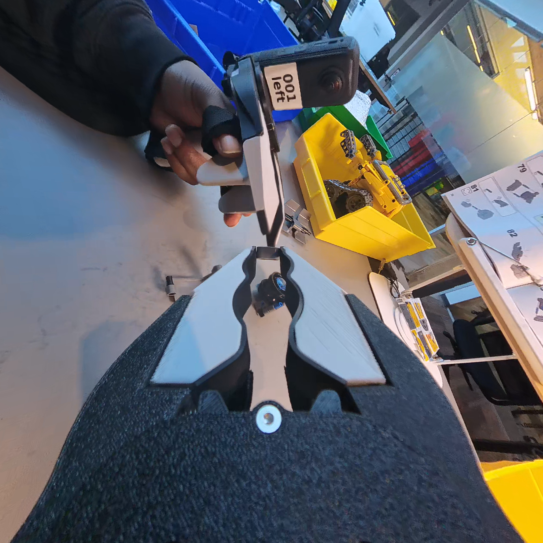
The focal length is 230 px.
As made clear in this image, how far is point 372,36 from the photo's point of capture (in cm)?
305.4

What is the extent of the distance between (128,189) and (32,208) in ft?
0.23

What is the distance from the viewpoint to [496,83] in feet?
11.87

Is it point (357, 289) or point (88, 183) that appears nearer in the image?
point (88, 183)

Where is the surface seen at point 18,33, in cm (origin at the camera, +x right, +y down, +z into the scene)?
(-21.0, -19.7, 18.9)

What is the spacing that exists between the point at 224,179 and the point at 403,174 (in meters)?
5.42

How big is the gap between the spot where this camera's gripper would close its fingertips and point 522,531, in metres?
0.54

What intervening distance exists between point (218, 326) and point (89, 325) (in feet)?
0.42

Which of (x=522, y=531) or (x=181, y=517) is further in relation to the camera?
(x=522, y=531)

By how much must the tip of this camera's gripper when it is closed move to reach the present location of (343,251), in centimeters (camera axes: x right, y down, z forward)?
(13.8, -2.4, 28.5)

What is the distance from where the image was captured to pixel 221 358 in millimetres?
69

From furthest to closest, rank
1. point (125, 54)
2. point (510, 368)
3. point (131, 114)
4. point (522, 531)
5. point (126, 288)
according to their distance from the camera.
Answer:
point (510, 368), point (522, 531), point (131, 114), point (125, 54), point (126, 288)

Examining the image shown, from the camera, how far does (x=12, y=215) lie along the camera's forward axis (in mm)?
152

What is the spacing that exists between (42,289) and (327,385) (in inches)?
7.20

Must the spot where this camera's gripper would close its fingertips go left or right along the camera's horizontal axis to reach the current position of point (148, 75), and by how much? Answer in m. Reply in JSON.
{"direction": "left", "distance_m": 0.109}

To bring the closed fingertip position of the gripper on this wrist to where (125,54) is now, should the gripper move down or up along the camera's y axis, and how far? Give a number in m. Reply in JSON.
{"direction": "up", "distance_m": 0.174}

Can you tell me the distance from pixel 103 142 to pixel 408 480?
0.995 feet

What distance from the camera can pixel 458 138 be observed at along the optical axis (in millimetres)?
3887

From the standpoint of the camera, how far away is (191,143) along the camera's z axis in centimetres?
20.5

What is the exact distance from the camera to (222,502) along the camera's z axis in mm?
40

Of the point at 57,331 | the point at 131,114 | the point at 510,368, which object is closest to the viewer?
the point at 57,331

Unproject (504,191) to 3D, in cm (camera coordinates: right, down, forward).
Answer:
(36.2, -12.3, 35.3)

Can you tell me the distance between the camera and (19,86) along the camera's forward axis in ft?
0.63

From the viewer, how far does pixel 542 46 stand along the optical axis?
10.647 ft

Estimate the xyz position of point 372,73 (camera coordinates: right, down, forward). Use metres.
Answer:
(1.141, -2.235, 2.577)

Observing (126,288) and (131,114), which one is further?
(131,114)

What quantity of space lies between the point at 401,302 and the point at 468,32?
6.44 metres
